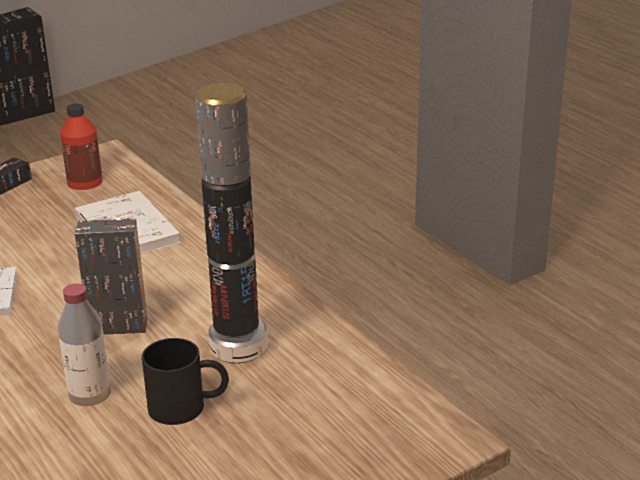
How far away from the viewer does the can at x=228, y=222 sit (m)? Roughly is fine. Use a full sentence.
Along the camera's viewing axis, the can at x=228, y=222 is 1.5 m out.
depth check: the bottle at x=80, y=150 vs the mug at x=177, y=386, which is farther
Use a full sentence.
Out of the bottle at x=80, y=150 and the mug at x=177, y=386, the one further from the camera is the bottle.
What's the depth of the spot at x=194, y=393 in this frame (m)? Roughly is fine. Use a full sentence.
From where the picture was taken, the spot at x=194, y=393 is about 1.5 m away.
Let me check the distance from the mug at x=177, y=386 to the can at x=228, y=222. Report lengths in m. Roughly is fine. Use a full sentence.
Between the mug at x=177, y=386 and the can at x=228, y=222, the distance is 0.2 m.
I need the actual distance from the bottle at x=80, y=150 to the spot at x=194, y=393, not the on-screen one. Report lengths in m. Roughly is fine. Use a full sentence.
Measured point to point, the bottle at x=80, y=150 and the spot at x=194, y=393 are 0.7 m apart.
Say whether the spot at x=239, y=251 sits closer to the lens than the spot at x=52, y=214 does.
yes
How far is the spot at x=160, y=73 away from the spot at x=374, y=284 (m)? Roughly is fine. Use a full sentence.
A straight line from the spot at x=160, y=73 to the spot at x=374, y=284 would be 1.8 m long.
